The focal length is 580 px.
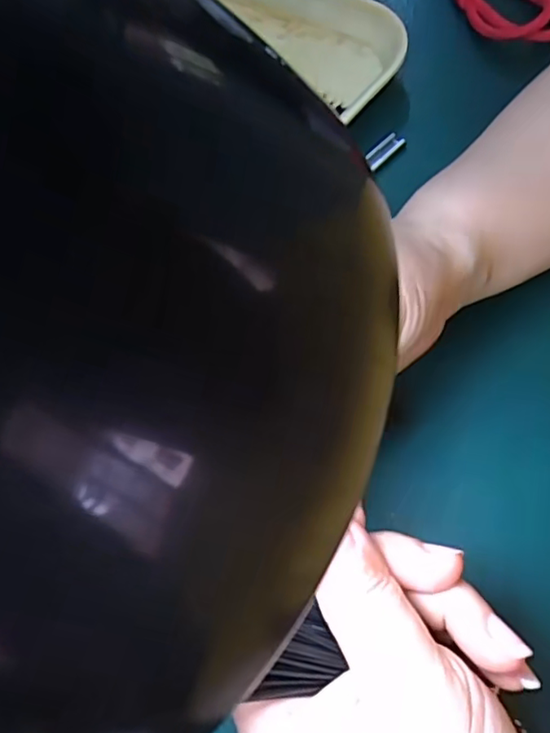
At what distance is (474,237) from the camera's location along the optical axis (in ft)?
0.666

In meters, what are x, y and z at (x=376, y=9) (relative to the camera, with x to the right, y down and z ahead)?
(0.065, -0.223, 0.343)

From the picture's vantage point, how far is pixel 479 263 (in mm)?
208

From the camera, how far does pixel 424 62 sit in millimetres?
349

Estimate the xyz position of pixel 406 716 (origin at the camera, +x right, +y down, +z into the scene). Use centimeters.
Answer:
(3.2, 8.3, 13.9)

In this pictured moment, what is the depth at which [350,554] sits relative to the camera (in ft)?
0.500

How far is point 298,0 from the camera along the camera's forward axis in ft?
1.224

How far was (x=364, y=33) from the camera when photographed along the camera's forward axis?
352 millimetres

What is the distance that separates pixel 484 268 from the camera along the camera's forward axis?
0.696 ft

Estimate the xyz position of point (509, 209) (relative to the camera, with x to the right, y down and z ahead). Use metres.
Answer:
(0.089, -0.060, 0.206)

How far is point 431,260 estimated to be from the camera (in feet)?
0.601

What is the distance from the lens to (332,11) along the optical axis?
36.2 cm
